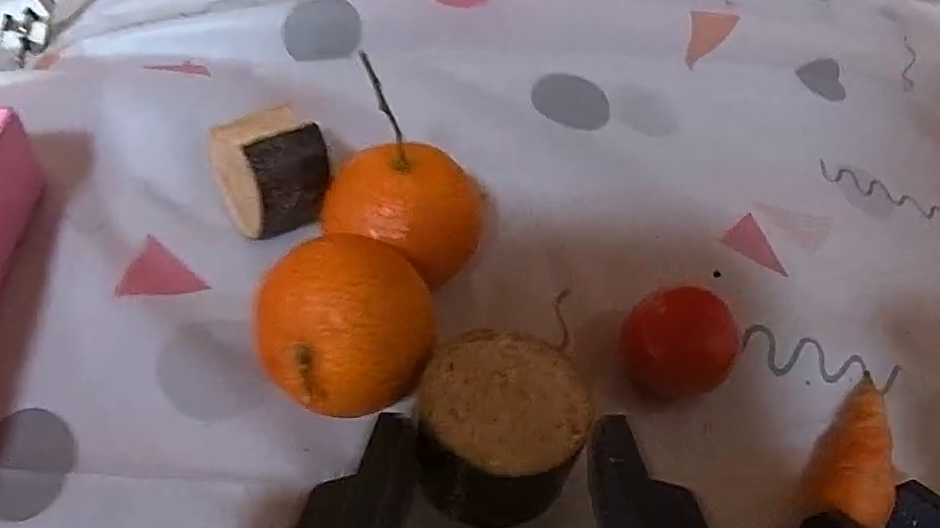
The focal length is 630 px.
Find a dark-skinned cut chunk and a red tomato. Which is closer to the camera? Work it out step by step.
Dark-skinned cut chunk: pixel (504, 432), depth: about 11.2 cm
Red tomato: pixel (679, 341), depth: about 14.0 cm
Compare the depths: 11.2 < 14.0
Closer: dark-skinned cut chunk
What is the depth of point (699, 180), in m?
0.21
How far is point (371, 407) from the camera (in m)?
0.12
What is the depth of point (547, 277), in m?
0.17
